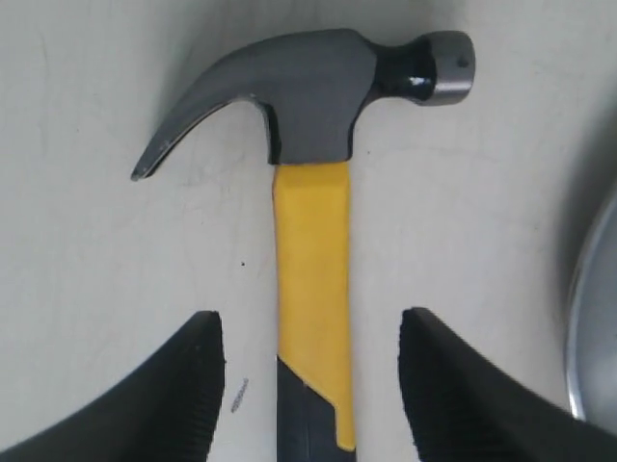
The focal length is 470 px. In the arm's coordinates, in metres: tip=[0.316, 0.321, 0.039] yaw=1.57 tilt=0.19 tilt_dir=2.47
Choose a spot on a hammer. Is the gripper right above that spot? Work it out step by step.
Hammer: pixel (311, 82)
Where the gripper would land: (298, 299)
Gap right in the picture ≈ 0.003 m
Gap up in the picture ≈ 0.066 m
Picture right, in the arm's axes = (cos(yaw), sin(yaw)) = (cos(1.57), sin(1.57)) = (0.001, 1.000)
Picture up, in the arm's axes = (-sin(yaw), cos(yaw)) = (-1.000, 0.001)
Move = gap right · picture right + gap up · picture up = 0.003 · (0.001, 1.000) + 0.066 · (-1.000, 0.001) = (-0.066, 0.003) m
New position = tip + move = (0.316, 0.321) + (-0.066, 0.003) = (0.250, 0.324) m
Distance to move = √((-0.066)² + 0.003²) = 0.066 m
Lined up (within 0.02 m)? 0.066 ≥ 0.02, so no
